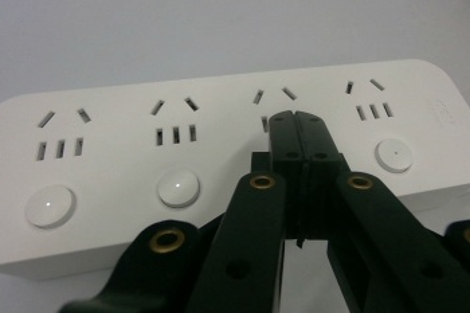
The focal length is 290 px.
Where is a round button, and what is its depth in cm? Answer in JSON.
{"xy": [179, 187], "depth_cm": 10.4}
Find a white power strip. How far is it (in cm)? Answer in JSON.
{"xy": [190, 145], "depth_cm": 11.4}
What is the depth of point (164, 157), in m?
0.111
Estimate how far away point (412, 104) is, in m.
0.132
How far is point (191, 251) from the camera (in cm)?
6.0
